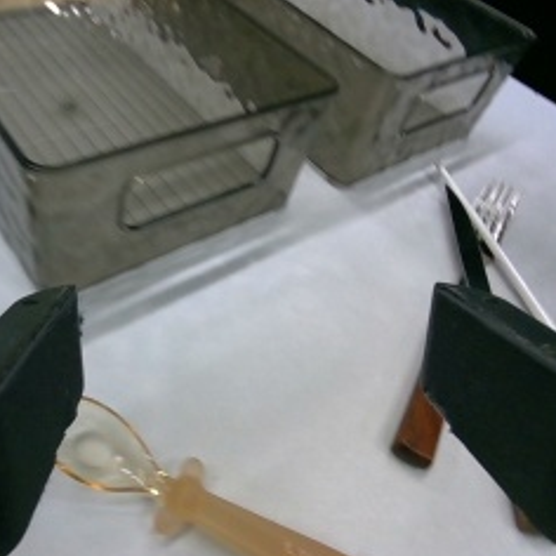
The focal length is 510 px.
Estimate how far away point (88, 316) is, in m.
0.226
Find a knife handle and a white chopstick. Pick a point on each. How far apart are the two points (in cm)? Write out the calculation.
Knife handle: pixel (420, 427), depth ≈ 21.0 cm
White chopstick: pixel (517, 283), depth ≈ 28.6 cm
Difference across the image ≈ 10.4 cm
Depth difference = 28.6 − 21.0 = 7.6 cm
Distance = √(difference across the image² + depth difference²) = √(10.4² + 7.6²) = 12.9 cm
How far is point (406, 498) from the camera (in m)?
0.200
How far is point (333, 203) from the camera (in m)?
0.307
